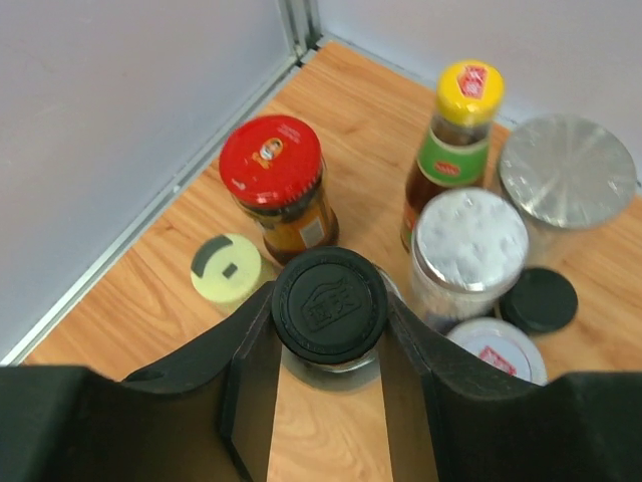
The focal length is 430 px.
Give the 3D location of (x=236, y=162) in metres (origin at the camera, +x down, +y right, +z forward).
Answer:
(-0.049, -0.053, 0.272)

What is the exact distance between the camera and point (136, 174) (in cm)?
44.8

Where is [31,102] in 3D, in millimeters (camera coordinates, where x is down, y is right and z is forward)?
(-104, -218, 329)

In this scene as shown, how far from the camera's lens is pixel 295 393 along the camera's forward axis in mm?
344

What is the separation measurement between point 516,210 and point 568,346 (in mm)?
171

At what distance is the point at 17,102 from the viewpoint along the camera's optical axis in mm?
321

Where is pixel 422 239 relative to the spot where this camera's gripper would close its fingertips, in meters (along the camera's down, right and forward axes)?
(-0.021, 0.050, 0.074)

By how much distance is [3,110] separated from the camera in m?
0.317

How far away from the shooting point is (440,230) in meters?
0.223

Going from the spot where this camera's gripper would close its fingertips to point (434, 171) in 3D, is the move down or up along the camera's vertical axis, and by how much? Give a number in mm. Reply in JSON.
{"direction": "up", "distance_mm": 61}

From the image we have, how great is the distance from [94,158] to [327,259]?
35.6 cm

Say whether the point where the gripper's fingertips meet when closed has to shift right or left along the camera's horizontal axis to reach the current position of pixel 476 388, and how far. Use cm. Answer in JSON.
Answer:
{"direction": "right", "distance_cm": 2.2}

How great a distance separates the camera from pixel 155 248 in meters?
0.412

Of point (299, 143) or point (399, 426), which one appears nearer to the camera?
point (399, 426)

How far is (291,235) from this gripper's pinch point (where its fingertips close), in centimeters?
16.8

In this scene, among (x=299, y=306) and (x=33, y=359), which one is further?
(x=33, y=359)

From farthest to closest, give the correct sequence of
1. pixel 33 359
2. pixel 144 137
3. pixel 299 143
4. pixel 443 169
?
1. pixel 144 137
2. pixel 33 359
3. pixel 299 143
4. pixel 443 169

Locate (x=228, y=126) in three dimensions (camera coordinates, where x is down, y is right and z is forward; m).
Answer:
(-0.134, -0.108, 0.508)

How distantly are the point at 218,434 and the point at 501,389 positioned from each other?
45 millimetres

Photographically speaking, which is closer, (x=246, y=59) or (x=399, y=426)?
(x=399, y=426)

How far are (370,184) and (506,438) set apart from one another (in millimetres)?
371

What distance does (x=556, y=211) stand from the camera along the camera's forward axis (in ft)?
0.706

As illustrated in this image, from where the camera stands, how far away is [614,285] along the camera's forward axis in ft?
1.127

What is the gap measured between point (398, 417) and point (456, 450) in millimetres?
49

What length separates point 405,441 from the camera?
9.3cm

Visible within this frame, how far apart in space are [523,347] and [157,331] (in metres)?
0.292

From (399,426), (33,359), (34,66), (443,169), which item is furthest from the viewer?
(33,359)
